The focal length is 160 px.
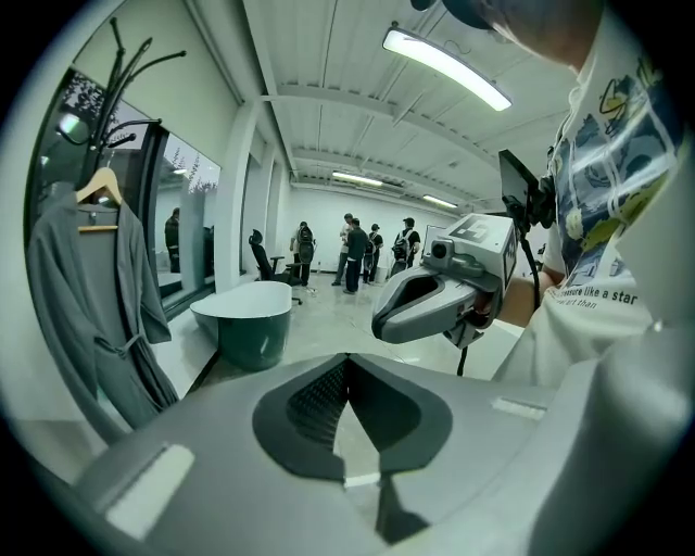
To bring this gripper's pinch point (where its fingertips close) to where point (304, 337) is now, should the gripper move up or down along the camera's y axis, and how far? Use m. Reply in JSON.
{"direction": "down", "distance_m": 0.637}

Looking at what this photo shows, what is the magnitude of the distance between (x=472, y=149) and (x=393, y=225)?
280.8 cm

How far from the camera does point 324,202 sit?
412.2 cm

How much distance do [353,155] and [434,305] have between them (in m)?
3.954

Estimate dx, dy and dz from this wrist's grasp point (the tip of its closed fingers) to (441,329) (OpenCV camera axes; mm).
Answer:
(70, -9, 12)

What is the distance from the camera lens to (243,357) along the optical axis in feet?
3.340

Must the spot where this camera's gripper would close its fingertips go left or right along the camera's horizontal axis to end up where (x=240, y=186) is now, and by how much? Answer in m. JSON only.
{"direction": "left", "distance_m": 1.184}

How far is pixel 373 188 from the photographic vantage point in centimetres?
412.9

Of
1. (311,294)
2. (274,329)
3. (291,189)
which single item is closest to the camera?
(274,329)

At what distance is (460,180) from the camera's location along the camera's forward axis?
3.184 meters

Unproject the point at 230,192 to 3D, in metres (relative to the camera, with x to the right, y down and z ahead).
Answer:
(-1.213, -0.870, 1.380)

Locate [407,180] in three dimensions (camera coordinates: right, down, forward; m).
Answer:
(1.443, -2.311, 3.502)

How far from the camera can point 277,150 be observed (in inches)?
95.33

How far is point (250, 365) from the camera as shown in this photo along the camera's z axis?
1067mm

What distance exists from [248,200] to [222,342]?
2263mm

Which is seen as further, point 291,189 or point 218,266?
point 291,189

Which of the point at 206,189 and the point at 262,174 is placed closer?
the point at 206,189

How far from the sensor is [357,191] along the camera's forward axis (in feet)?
13.549

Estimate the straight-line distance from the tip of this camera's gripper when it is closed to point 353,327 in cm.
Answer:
211.6

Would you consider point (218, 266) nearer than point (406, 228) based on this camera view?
Yes

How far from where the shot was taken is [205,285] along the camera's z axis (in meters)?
1.567

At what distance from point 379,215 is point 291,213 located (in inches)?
94.17

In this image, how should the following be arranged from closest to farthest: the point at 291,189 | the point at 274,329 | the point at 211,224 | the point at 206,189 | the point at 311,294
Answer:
the point at 274,329 → the point at 206,189 → the point at 211,224 → the point at 311,294 → the point at 291,189

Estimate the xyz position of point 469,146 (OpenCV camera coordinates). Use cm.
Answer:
(192.0, -206.2, 181.5)

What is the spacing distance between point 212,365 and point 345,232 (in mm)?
3084

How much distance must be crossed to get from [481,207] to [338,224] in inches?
184.71

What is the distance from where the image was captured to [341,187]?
159.92 inches
